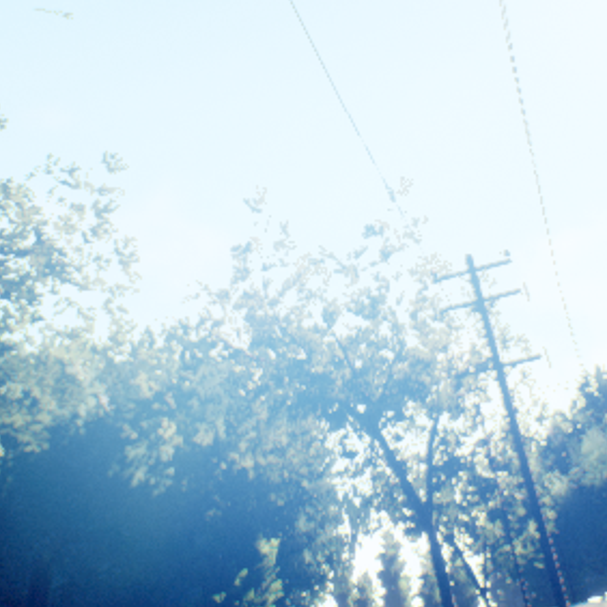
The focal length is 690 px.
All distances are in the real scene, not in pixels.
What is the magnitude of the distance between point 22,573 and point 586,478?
4988 centimetres

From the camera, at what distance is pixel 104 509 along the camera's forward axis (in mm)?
62811

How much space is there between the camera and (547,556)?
572 inches

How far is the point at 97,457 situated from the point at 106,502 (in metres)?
3.64

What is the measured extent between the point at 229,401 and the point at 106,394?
43.0 ft

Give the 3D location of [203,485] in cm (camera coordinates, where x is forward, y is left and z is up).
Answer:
(6345, 813, -1470)

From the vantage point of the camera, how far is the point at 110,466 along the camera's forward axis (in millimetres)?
65883

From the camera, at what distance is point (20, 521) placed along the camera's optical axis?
6179 cm

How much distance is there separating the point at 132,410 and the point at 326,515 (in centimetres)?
2299

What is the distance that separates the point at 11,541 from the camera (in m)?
59.8

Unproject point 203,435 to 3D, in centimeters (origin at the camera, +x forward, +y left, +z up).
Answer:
(5952, 775, -1001)

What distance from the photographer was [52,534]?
2774 inches

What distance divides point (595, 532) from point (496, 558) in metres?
14.2

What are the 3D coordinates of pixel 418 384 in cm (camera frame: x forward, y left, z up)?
(4723, -793, -497)

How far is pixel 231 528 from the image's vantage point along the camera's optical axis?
66.3 m

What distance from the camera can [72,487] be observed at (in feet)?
207

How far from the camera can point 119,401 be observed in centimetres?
7552
